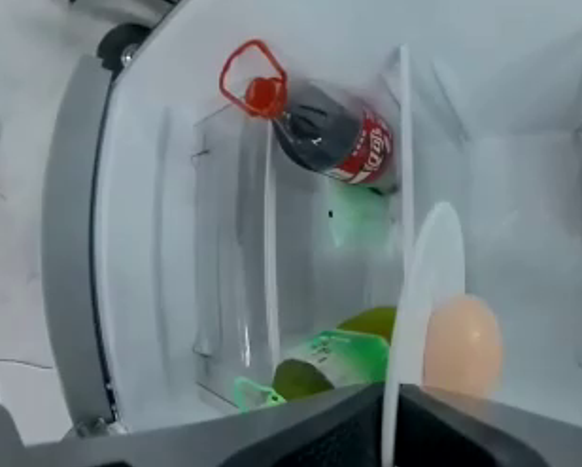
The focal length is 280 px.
<question>Where in the image do you see an egg, and how far from the camera (in millimetres)? If something is missing from the image, reply "can't see it".</question>
<answer>[462, 345], 109 millimetres</answer>
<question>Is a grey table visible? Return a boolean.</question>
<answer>false</answer>
